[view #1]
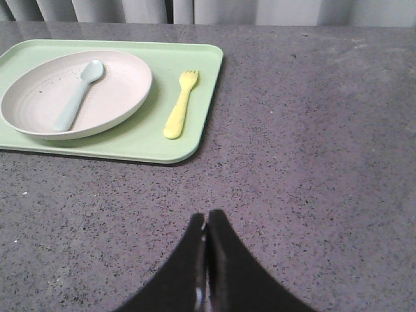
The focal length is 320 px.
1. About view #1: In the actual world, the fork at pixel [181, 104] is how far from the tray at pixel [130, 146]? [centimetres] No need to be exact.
10 cm
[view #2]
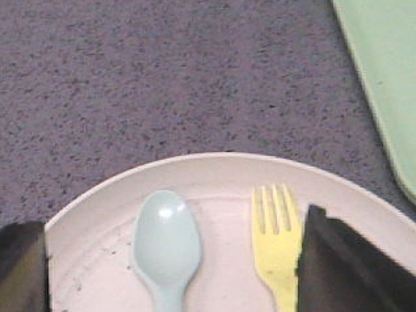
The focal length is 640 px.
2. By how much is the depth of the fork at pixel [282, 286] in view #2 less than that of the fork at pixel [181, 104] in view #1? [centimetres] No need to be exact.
14 cm
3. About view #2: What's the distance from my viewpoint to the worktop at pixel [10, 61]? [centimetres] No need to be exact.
41 cm
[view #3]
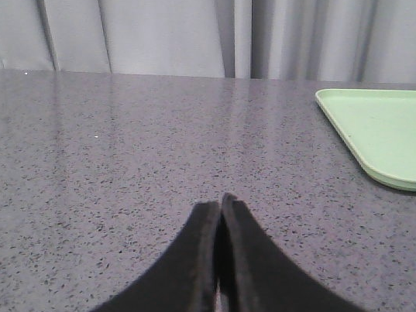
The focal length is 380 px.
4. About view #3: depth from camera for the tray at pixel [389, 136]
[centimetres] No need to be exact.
40 cm
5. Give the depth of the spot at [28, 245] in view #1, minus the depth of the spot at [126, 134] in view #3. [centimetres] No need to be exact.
-11 cm
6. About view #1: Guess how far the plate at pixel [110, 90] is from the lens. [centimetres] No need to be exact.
47 cm
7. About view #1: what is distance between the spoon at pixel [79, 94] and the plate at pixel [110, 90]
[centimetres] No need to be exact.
4 cm
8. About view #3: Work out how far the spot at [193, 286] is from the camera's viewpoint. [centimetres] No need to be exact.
7 cm
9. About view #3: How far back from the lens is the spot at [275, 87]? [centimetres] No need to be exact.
58 cm
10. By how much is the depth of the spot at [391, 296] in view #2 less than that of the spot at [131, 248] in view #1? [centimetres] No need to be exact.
20 cm
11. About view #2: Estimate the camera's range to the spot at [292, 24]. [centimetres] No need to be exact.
45 cm
